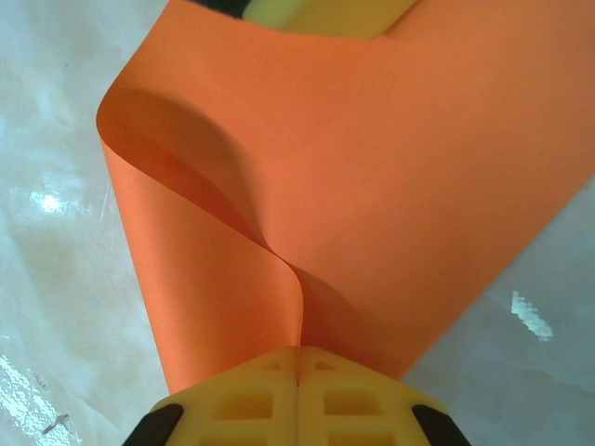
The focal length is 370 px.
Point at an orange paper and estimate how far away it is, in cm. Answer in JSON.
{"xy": [327, 192], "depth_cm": 8.4}
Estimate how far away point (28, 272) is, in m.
0.112
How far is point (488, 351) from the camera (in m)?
0.082
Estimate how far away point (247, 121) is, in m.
0.086
